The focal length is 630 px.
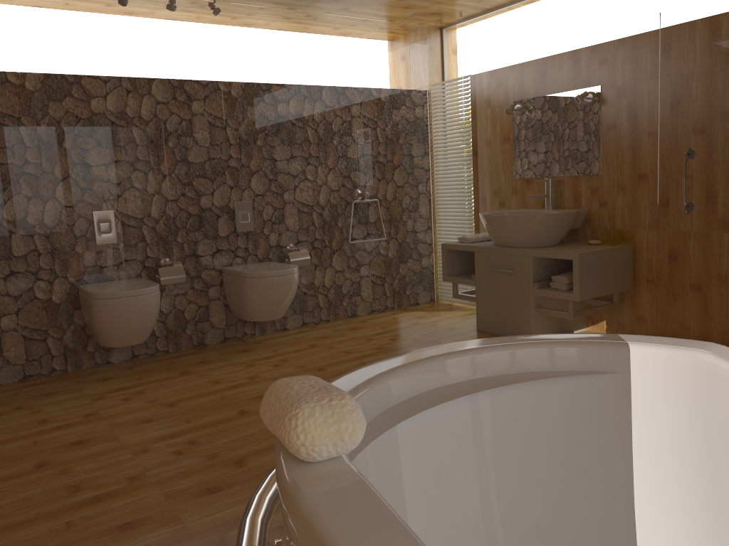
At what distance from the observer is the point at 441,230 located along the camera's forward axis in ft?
16.7

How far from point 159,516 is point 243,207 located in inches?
99.1

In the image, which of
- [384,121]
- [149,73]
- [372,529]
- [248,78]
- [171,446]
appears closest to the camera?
[372,529]

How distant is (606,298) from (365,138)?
6.73 feet

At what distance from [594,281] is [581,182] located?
2.46 ft

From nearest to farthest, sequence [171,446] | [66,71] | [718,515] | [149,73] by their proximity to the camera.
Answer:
[718,515], [171,446], [66,71], [149,73]

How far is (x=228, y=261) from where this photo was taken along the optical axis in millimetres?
4189

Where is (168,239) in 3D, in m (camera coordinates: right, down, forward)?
(-1.23, -0.21, 3.96)

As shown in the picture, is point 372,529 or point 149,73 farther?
point 149,73

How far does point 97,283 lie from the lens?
12.2 feet

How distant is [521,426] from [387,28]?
412cm

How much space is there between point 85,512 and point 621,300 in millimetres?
3081

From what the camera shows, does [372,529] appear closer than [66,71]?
Yes

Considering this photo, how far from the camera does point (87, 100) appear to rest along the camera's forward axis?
3.63 m

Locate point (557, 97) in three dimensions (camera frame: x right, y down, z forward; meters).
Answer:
(1.23, -1.11, 4.00)

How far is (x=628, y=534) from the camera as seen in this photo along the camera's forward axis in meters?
1.17

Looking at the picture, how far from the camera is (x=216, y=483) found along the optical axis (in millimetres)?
2209

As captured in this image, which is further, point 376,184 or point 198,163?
point 376,184

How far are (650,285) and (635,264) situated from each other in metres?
0.15

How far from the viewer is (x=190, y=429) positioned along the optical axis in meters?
2.73

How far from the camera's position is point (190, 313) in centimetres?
408

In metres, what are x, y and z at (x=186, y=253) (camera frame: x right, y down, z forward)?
(-1.14, -0.12, 4.02)

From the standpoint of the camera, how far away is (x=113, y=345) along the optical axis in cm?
352
